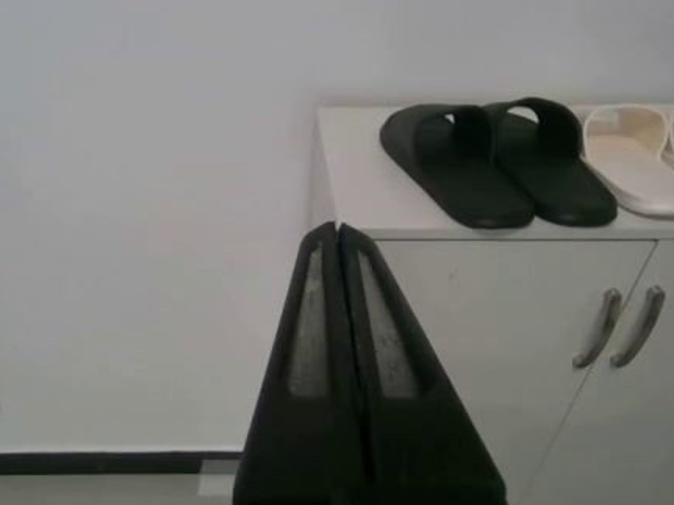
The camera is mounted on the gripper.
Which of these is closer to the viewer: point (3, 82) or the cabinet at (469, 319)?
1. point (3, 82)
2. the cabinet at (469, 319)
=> 2
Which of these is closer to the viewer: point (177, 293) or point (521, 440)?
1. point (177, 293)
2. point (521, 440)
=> 2
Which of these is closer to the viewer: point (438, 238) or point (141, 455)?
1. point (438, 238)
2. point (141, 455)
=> 1
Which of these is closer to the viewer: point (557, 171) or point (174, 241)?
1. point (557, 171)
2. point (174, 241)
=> 1
